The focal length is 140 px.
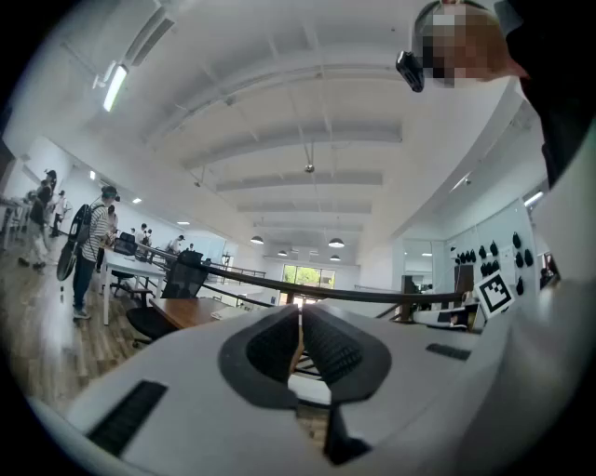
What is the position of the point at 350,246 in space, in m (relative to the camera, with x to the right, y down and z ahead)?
(2.262, 0.467, 5.918)

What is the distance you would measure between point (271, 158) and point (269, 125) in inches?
35.61

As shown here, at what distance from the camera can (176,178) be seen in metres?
3.264

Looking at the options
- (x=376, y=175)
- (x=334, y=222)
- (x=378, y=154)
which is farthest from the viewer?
(x=334, y=222)

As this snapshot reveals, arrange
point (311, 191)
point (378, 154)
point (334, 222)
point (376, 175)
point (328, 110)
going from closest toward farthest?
point (328, 110) < point (378, 154) < point (376, 175) < point (311, 191) < point (334, 222)

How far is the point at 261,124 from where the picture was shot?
7.322ft

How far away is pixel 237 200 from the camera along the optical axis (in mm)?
5033

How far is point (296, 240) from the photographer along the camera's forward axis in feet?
20.867

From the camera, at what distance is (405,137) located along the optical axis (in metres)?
2.013

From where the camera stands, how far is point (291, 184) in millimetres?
3812

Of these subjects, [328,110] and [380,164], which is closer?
[328,110]

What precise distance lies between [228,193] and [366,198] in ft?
15.255

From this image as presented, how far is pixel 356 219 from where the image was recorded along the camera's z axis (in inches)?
199.90

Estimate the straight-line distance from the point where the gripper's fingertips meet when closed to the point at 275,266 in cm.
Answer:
625.6

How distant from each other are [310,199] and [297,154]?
1.821m

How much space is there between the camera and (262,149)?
265.8cm

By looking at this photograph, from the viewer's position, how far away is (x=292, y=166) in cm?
336.0

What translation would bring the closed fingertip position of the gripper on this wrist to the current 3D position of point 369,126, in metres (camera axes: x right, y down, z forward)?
(1.305, -2.097, 1.961)

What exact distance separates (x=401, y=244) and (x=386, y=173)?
188.2 centimetres

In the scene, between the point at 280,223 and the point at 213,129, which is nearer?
the point at 213,129

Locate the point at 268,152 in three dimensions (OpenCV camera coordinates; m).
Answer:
(-0.663, -1.865, 2.806)

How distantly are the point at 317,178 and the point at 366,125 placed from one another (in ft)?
5.905

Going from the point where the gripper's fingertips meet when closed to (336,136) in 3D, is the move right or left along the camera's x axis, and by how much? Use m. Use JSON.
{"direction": "right", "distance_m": 0.712}

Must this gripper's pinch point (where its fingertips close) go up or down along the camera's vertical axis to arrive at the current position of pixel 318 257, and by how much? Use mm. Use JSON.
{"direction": "down", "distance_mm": 912}

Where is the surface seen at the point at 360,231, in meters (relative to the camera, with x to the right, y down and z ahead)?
(2.512, -0.208, 5.418)

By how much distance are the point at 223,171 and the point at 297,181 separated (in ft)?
7.209

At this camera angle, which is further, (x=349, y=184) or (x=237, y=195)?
(x=237, y=195)
